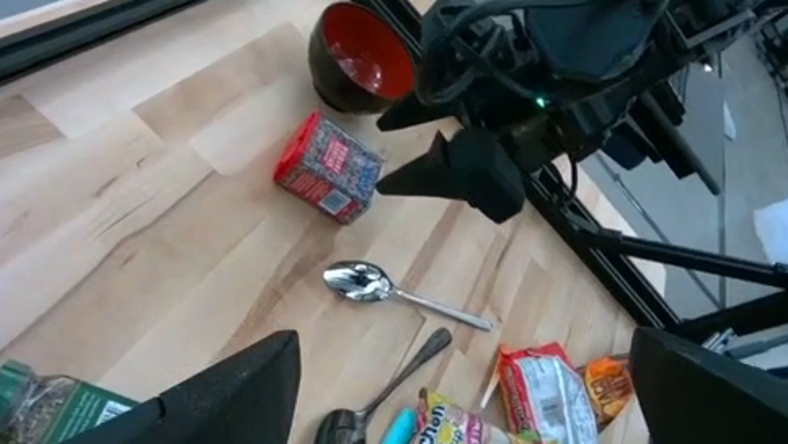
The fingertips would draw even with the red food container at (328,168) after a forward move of 35.7 centimetres.
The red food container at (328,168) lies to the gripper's left.
